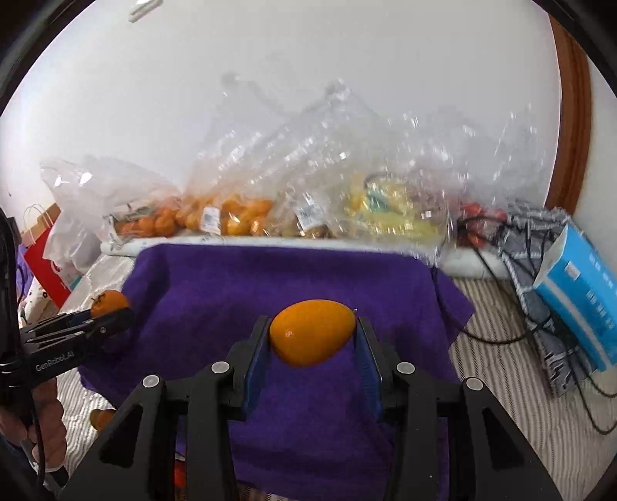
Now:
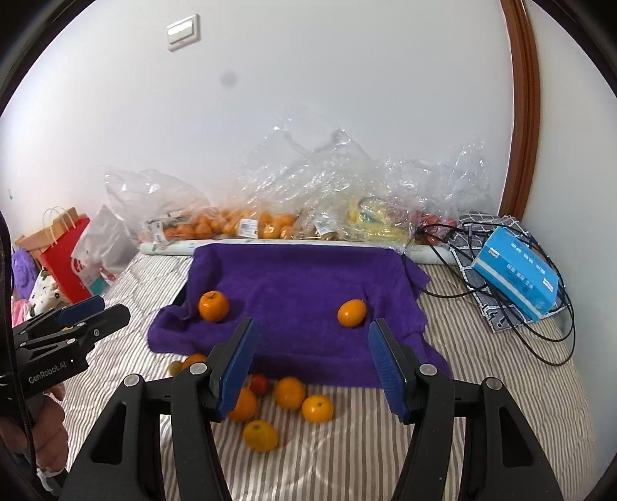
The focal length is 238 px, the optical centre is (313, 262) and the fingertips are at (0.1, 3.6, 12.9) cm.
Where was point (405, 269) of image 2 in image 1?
[436, 291]
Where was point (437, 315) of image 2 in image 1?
[479, 367]
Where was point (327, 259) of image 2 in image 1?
[312, 268]
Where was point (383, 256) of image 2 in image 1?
[401, 268]
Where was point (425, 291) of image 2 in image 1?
[466, 332]
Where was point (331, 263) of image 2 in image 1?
[318, 274]
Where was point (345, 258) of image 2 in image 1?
[339, 267]
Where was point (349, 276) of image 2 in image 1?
[346, 296]
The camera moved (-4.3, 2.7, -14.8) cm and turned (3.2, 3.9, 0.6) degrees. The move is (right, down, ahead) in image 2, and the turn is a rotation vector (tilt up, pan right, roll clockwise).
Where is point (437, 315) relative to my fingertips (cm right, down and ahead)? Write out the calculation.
In image 1: (479, 367)
Lens distortion: too large to triangulate
Estimated depth ≈ 30.3 cm
Right of the camera ≈ 17.8 cm
Down from the camera ≈ 7.6 cm
Offset = (right, down, depth) − fingertips = (17.8, 7.6, 30.3) − (0.1, 3.6, 12.9) = (17.7, 4.0, 17.4) cm
If I closed now, would that point be between the fingertips? no
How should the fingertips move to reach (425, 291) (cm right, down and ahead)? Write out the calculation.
In image 1: (466, 332)
Lens distortion: too large to triangulate
Estimated depth ≈ 32.1 cm
Right of the camera ≈ 16.5 cm
Down from the camera ≈ 4.3 cm
Offset = (right, down, depth) − fingertips = (16.5, 4.3, 32.1) − (0.1, 3.6, 12.9) = (16.4, 0.7, 19.2) cm
If I closed now, would that point be between the fingertips? no
